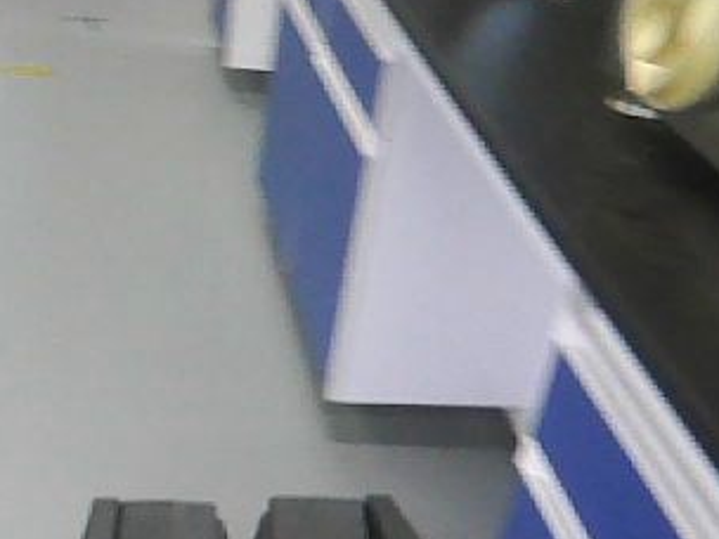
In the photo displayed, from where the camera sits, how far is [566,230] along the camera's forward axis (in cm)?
97.7

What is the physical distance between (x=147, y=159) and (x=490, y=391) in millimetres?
1104

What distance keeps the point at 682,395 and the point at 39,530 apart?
3.441 ft

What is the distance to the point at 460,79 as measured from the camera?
124.1 cm

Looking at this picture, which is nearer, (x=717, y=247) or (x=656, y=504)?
(x=656, y=504)

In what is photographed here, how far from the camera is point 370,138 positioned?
1.631m

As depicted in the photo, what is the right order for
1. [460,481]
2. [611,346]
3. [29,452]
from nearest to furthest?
[611,346] < [29,452] < [460,481]

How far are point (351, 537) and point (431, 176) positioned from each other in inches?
60.82

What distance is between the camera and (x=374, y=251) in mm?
1690

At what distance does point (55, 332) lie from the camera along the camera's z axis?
1.978 m

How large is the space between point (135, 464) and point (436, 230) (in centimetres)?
56.7

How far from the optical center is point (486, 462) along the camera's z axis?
1.902 meters

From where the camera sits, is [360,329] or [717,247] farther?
[360,329]

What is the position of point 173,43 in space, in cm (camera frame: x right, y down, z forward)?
(-52.6, -64.2, 328.1)

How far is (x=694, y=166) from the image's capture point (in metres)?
1.120

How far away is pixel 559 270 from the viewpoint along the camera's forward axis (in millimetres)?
979

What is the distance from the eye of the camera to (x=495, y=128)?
3.728ft

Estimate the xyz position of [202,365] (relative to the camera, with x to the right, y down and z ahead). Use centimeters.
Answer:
(-26.9, 16.5, 198.0)

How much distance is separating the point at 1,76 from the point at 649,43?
214.8cm

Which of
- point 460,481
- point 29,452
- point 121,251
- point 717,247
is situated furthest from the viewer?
point 121,251

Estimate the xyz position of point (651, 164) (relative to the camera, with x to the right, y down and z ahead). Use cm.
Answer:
(26.6, -9.7, 111.2)

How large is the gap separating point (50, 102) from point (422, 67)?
1669mm

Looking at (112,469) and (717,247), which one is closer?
(717,247)
